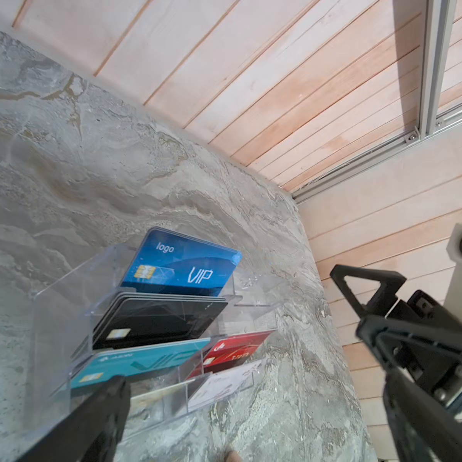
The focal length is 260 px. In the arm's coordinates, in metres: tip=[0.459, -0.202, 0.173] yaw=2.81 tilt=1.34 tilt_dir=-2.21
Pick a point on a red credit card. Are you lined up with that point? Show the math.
Red credit card: pixel (232, 349)
Spot straight below the gripper: (53, 431)
Error right in the image ≈ 0.096 m
Error up in the image ≈ 0.061 m
Image right, in the arm's axes = (cos(yaw), sin(yaw)) = (cos(2.81), sin(2.81)) = (-0.946, 0.326)
Image up, in the arm's axes = (-sin(yaw), cos(yaw)) = (-0.326, -0.946)
Move = error right × image right + error up × image up = 0.096 × (-0.946, 0.326) + 0.061 × (-0.326, -0.946) = (-0.111, -0.026) m
Target = tip + move = (0.459, -0.202) + (-0.111, -0.026) = (0.348, -0.228) m
Distance to move = √((-0.111)² + (-0.026)²) = 0.114 m
Lined up (within 0.02 m)? 0.114 ≥ 0.02, so no
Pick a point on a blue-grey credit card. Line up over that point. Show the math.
Blue-grey credit card: pixel (178, 263)
Spot straight below the gripper: (53, 431)
Error right in the image ≈ -0.002 m
Error up in the image ≈ 0.077 m
Image right, in the arm's axes = (cos(yaw), sin(yaw)) = (cos(2.81), sin(2.81)) = (-0.946, 0.326)
Image up, in the arm's axes = (-sin(yaw), cos(yaw)) = (-0.326, -0.946)
Move = error right × image right + error up × image up = -0.002 × (-0.946, 0.326) + 0.077 × (-0.326, -0.946) = (-0.023, -0.073) m
Target = tip + move = (0.459, -0.202) + (-0.023, -0.073) = (0.436, -0.275) m
Distance to move = √((-0.023)² + (-0.073)²) = 0.077 m
Lined up to begin with (within 0.02 m)? 0.077 ≥ 0.02, so no
